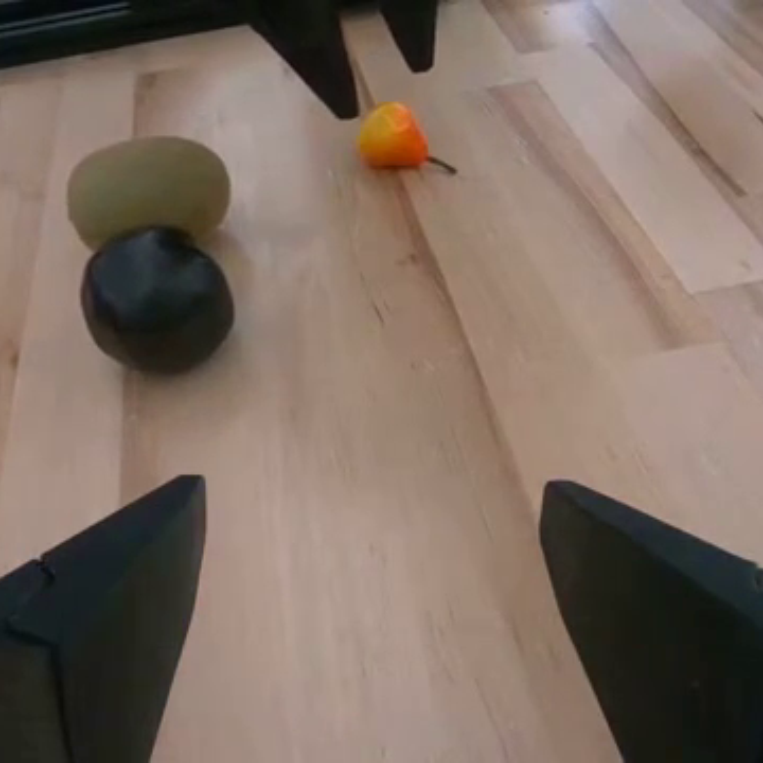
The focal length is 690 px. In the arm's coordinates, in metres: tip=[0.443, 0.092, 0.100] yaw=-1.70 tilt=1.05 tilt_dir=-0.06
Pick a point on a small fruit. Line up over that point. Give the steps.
Small fruit: pixel (153, 285)
Where the gripper would land: (407, 701)
Error right in the picture: about -0.081 m
Error up in the picture: about 0.131 m
Picture right, in the arm's axes = (cos(yaw), sin(yaw)) = (cos(-1.70), sin(-1.70)) = (-0.129, -0.992)
Picture up, in the arm's axes = (-sin(yaw), cos(yaw)) = (0.992, -0.129)
Move = error right * picture right + error up * picture up = -0.081 * (-0.129, -0.992) + 0.131 * (0.992, -0.129) = (0.140, 0.063) m
Target = tip + move = (0.443, 0.092) + (0.140, 0.063) = (0.583, 0.155) m
Distance to move = sqrt(0.140^2 + 0.063^2) = 0.154 m
Lined up to begin with (within 0.02 m)? 0.154 >= 0.02, so no
